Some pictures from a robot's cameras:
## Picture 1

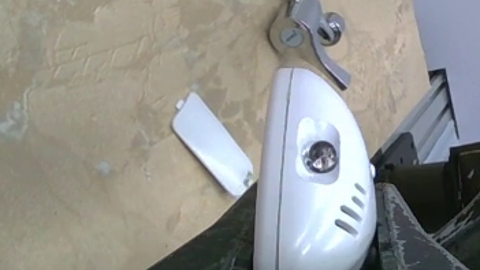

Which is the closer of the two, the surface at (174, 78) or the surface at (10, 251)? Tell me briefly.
It's the surface at (10, 251).

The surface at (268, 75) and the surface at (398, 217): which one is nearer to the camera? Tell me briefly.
The surface at (398, 217) is nearer the lens.

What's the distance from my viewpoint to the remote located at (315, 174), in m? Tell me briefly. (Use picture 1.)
Close to 0.095m.

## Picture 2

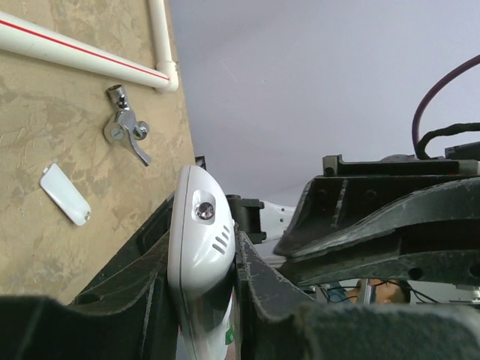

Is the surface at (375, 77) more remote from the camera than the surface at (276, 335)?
yes

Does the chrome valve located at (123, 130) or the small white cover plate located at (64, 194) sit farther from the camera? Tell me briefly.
It would be the chrome valve.

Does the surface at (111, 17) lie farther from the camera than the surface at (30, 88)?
yes

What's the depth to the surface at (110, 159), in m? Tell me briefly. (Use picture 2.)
0.367m, roughly.

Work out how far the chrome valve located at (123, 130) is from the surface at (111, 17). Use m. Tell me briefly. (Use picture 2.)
Somewhere around 0.162m.

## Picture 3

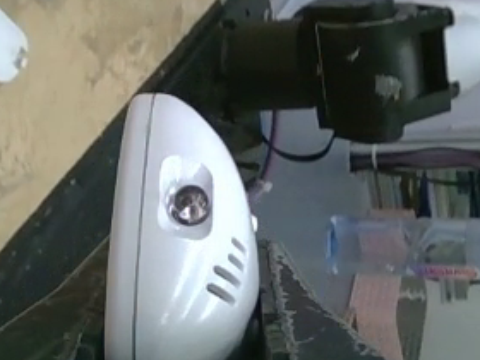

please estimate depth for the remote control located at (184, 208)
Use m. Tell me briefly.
0.098m, roughly.

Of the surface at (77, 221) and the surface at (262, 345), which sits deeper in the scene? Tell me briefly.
The surface at (77, 221), it's more distant.

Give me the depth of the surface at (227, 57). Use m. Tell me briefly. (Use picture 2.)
0.717m.

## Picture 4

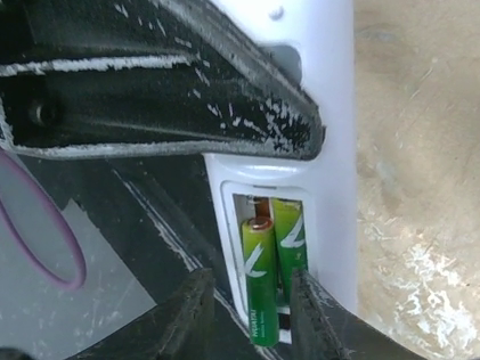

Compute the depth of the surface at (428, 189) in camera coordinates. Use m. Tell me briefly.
About 0.244m.

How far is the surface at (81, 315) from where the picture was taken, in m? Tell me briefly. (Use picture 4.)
0.394m or so.

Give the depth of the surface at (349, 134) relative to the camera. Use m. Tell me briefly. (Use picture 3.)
Approximately 0.455m.

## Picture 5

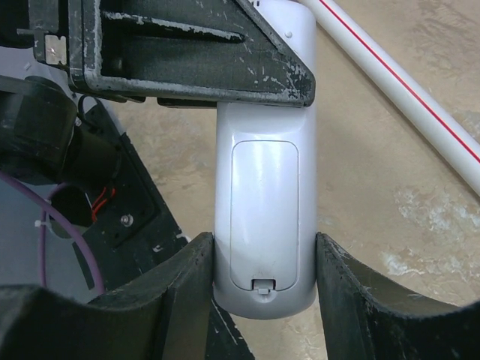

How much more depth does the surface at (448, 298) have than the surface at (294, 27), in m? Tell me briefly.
Estimated 0.084m.

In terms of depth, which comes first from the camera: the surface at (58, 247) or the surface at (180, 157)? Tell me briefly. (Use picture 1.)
The surface at (58, 247).

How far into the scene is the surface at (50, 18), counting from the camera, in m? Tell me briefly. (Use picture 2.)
0.288m, roughly.

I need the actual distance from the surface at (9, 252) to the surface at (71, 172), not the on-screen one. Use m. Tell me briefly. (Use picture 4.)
Roughly 0.113m.

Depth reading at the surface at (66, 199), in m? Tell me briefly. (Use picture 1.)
Around 0.251m.

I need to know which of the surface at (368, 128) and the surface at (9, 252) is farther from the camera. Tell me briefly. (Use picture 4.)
The surface at (9, 252) is further away.

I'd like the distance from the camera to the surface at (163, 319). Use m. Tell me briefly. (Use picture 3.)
0.091m or so.

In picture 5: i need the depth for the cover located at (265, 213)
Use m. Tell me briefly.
I'd estimate 0.131m.

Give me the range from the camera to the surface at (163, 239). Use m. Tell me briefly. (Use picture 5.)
Close to 0.353m.

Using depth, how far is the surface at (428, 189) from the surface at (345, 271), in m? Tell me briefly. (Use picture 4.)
Somewhere around 0.112m.

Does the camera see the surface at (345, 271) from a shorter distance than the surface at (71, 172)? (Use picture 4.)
yes

